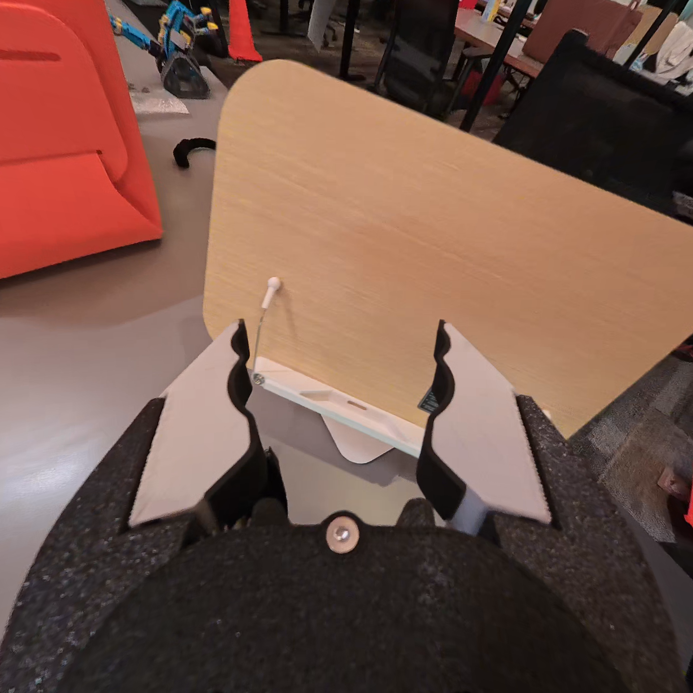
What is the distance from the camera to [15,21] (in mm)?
252

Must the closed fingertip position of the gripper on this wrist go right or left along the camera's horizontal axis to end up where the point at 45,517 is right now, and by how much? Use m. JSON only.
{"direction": "left", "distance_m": 0.287}

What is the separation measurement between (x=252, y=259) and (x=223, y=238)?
0.03 metres

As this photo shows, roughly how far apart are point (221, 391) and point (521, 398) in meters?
0.09

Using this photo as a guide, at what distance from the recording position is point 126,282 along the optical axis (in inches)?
17.19

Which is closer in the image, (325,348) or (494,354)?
(494,354)

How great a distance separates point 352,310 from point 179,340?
0.942 ft

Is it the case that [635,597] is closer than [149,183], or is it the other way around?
[635,597]

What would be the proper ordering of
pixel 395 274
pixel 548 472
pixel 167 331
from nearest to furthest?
pixel 548 472, pixel 395 274, pixel 167 331

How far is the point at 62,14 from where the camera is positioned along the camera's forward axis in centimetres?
27.2

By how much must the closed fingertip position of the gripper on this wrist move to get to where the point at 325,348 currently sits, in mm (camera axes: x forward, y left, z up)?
(110, 19, -16)

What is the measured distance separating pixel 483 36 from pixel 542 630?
2622 millimetres

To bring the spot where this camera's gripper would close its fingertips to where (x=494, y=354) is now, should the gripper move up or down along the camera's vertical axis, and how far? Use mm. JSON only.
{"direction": "down", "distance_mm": 21}

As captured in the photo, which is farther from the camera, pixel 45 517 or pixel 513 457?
pixel 45 517

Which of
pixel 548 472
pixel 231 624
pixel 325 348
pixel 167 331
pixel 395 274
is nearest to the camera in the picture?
pixel 231 624

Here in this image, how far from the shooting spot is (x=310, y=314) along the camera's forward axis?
25.0cm

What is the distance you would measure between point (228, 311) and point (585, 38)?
0.86m

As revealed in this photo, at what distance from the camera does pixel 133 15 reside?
103.4 cm

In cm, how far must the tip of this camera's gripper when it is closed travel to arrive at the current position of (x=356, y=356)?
10.9

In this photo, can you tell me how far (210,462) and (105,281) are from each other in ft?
1.64

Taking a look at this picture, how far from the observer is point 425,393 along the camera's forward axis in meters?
0.26

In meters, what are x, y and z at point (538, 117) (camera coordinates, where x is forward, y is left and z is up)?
(0.646, -0.426, 0.508)

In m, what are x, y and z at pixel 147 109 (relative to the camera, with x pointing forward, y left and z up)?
(0.676, 0.463, 0.550)

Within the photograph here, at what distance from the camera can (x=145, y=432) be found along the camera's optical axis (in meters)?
0.07

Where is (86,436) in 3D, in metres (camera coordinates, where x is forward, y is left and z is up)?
(0.319, 0.285, -0.099)

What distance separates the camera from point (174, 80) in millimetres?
755

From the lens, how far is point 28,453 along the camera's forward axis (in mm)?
301
